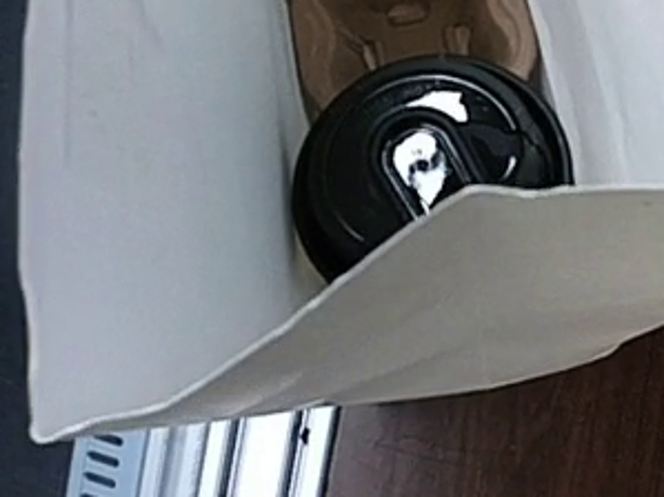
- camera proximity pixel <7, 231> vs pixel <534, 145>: Pixel <534, 145>.
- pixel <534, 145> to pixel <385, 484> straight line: 18.5 centimeters.
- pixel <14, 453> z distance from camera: 36.6 centimeters.
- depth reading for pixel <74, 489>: 35.6 centimeters.
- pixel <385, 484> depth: 33.1 centimeters.
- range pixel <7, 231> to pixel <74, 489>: 14.1 centimeters.
